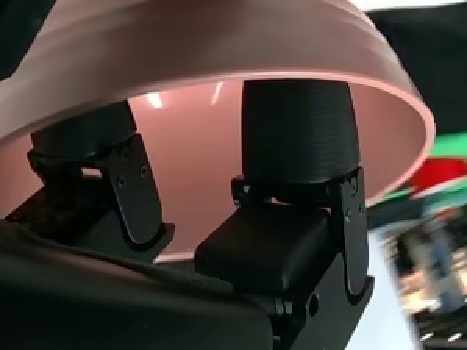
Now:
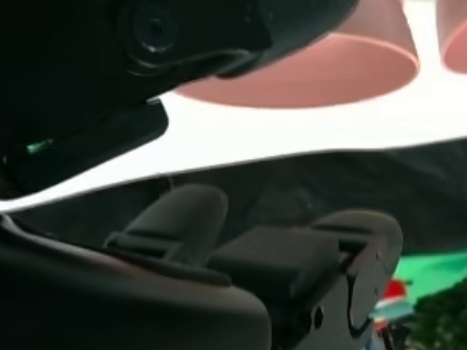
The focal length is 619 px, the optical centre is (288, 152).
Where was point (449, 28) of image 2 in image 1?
out of view
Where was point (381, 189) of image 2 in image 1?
[440, 63]
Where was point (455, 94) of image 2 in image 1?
out of view
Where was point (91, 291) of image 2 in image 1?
on the gripper
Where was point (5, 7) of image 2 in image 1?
on the gripper
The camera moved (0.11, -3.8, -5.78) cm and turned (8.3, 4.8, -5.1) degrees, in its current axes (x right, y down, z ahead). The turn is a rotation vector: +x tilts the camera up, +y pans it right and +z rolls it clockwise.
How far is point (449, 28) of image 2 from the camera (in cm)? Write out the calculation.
In image 1: out of view, so can't triangulate
Depth ≈ 33.0 cm
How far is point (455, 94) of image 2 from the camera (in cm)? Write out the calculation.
In image 1: out of view, so can't triangulate
Depth ≈ 59.7 cm
